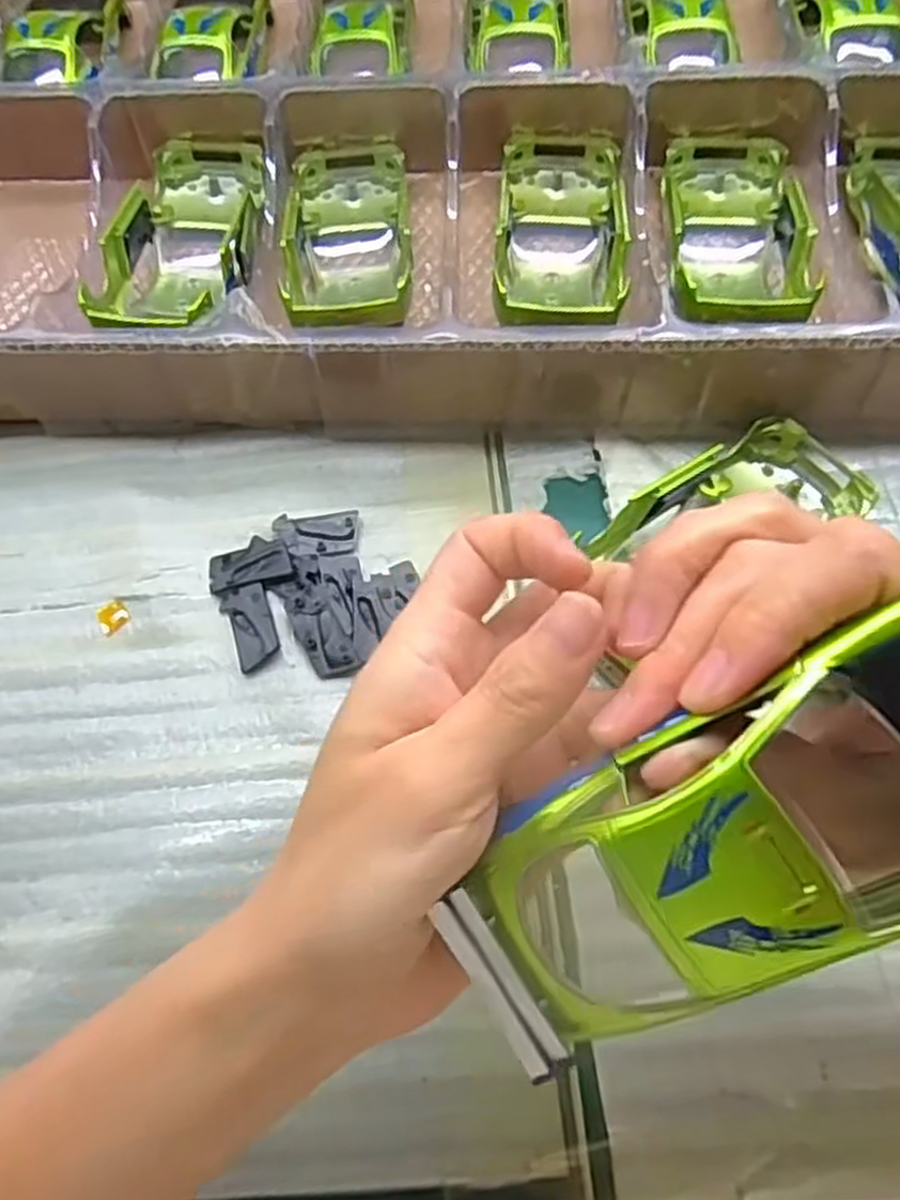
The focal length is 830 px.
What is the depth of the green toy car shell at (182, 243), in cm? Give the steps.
Edges: (172, 139), (172, 327)
Physical size: about 8.4 cm
Size in pixels = 327 - 139 = 188 px
Distance = focal length * physical size / size in pixels = 830 * 8.4 / 188 = 37.1 cm
